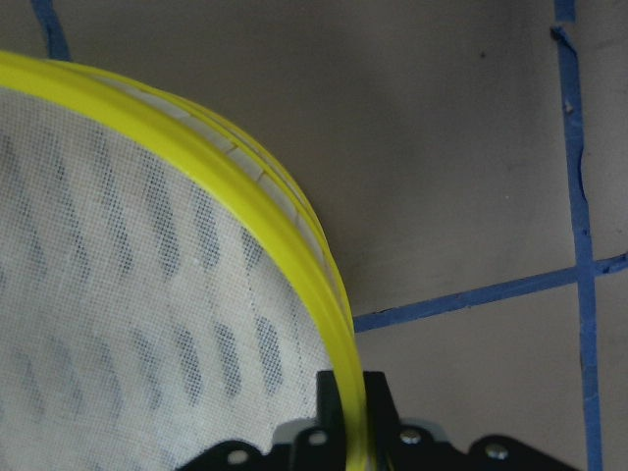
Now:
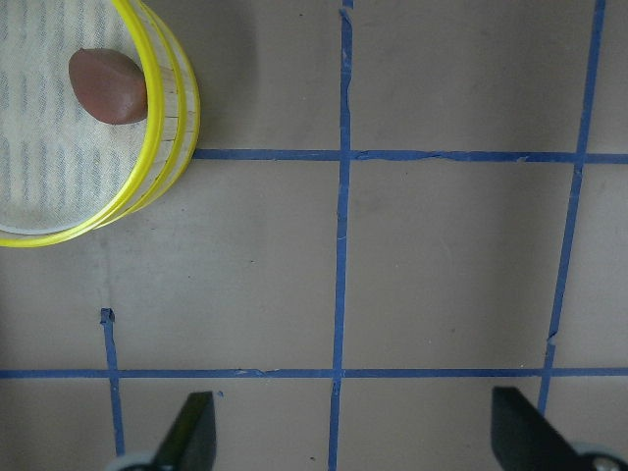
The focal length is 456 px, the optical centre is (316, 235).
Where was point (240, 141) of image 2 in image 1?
[407, 292]
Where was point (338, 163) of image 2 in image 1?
[573, 286]
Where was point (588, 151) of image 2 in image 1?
out of view
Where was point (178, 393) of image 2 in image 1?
out of view
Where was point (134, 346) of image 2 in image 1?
out of view
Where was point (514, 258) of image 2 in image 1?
out of view
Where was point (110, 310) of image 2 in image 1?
out of view
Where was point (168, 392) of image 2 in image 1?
out of view
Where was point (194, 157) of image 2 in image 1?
hidden
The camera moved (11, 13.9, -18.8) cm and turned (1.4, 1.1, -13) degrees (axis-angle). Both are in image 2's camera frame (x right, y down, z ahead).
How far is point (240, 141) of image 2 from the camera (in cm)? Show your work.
Same point in image 1: (407, 292)
Lens distortion: small
Without the rotation = (407, 292) rotated by (-1.4, -1.1, 13) degrees = (382, 321)
Parallax in y = 321 − 141 = 180 px
Pixels from centre = 321 − 235 = 86 px
Depth = (focal length × move down − pixels from centre × move ahead) / parallax = (456 × 13.9 − 86 × (-18.8)) / 180 = (6338.4 − (-1616.8)) / 180 = 7955.2 / 180 = 44.2 cm
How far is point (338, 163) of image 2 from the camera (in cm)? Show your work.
Same point in image 1: (573, 286)
Lens distortion: small
Without the rotation = (573, 286) rotated by (-1.4, -1.1, 13) degrees = (544, 352)
Parallax in x = 544 − 338 = 206 px
Pixels from centre = 544 − 316 = 228 px
Depth = (focal length × move right − pixels from centre × move ahead) / parallax = (456 × 11 − 228 × (-18.8)) / 206 = (5016 − (-4286.4)) / 206 = 9302.4 / 206 = 45.2 cm
